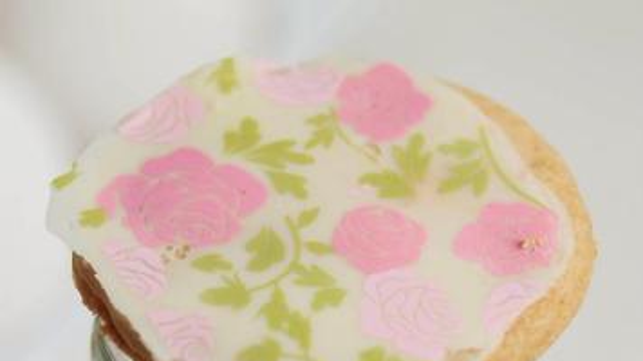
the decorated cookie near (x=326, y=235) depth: 44.8 centimeters
